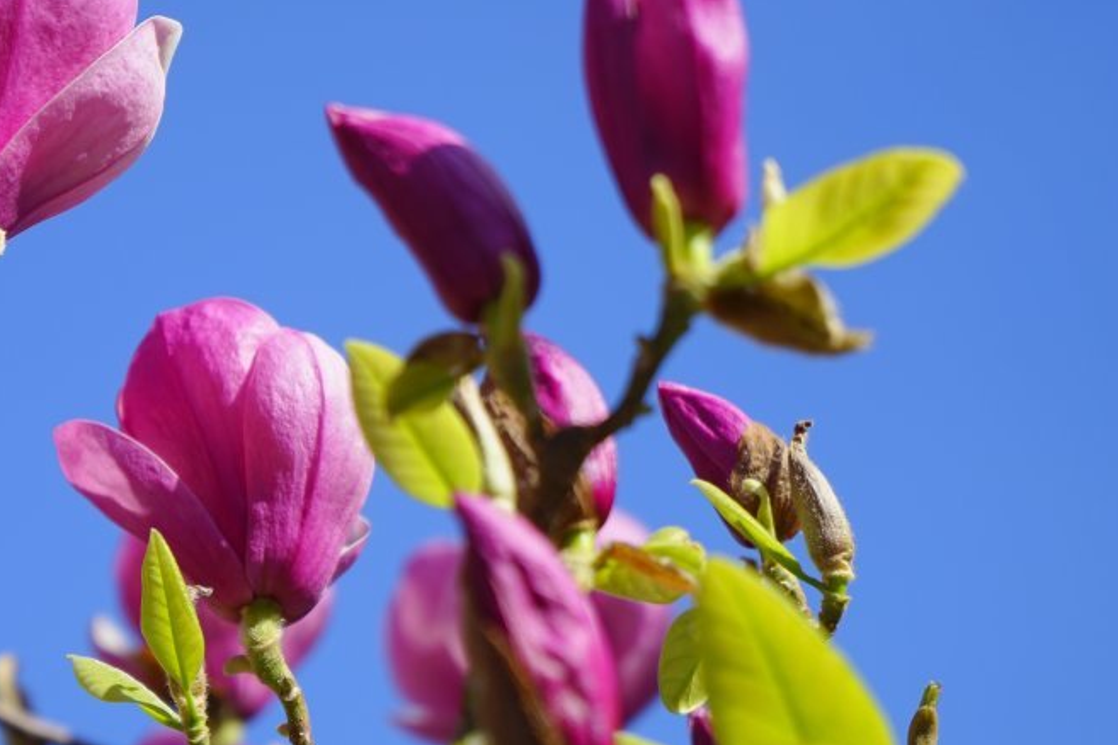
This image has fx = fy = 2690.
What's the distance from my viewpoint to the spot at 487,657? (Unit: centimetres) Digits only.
39.8
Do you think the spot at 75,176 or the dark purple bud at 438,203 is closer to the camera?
dark purple bud at 438,203
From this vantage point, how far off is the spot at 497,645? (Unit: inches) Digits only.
15.6
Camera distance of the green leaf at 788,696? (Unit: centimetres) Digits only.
42.4
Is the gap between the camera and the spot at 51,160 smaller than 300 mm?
No
